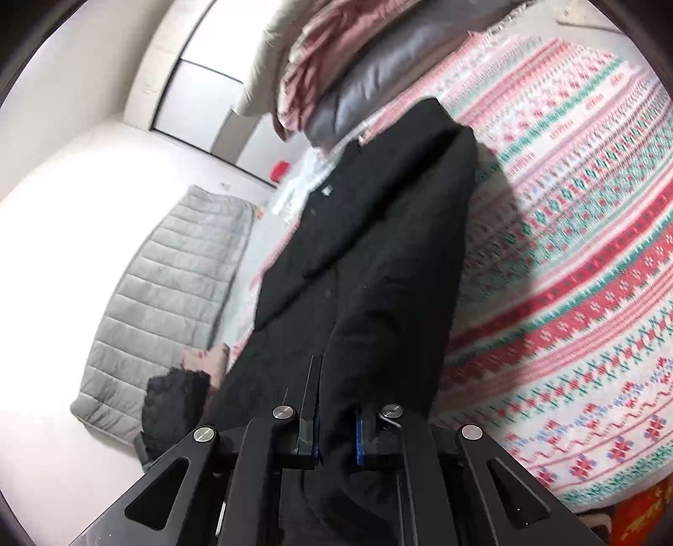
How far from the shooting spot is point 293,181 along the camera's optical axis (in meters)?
1.035

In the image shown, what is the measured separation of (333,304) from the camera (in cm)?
36.1

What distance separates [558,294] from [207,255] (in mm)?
1512

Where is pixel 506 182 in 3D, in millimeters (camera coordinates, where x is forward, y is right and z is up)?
(212, 175, 114)

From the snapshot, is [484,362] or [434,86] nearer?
[484,362]

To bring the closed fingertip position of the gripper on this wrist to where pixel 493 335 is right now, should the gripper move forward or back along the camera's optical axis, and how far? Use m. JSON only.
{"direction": "forward", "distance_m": 0.052}

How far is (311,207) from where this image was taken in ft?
1.879

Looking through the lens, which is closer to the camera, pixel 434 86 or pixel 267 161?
pixel 434 86

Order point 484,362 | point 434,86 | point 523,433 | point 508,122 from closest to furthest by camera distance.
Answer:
point 523,433 < point 484,362 < point 508,122 < point 434,86

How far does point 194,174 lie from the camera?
65.92 inches

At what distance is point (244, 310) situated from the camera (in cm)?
84.0

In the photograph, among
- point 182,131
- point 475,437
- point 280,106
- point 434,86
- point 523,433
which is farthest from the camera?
point 182,131

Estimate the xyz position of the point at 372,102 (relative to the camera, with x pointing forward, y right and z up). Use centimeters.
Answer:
(57.2, 9.5, 52.2)

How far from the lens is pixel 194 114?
1.521 meters

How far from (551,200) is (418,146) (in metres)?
0.182

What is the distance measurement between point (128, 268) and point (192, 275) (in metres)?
0.392

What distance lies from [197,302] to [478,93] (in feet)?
4.383

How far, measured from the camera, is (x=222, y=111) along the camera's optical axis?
1552 mm

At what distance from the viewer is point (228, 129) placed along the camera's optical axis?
5.632ft

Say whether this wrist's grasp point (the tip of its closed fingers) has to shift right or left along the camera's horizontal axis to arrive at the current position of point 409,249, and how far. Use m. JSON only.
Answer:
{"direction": "right", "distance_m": 0.042}

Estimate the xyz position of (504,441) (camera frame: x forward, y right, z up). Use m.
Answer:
(0.136, 0.120, -0.108)

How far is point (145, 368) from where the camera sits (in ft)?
2.833

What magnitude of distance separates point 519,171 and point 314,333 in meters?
0.331

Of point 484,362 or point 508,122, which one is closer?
point 484,362

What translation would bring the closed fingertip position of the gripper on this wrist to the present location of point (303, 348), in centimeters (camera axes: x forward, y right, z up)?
(22.9, -5.0, -4.4)

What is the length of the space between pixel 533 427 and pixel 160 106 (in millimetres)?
2705

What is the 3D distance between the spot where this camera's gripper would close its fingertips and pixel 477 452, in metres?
0.084
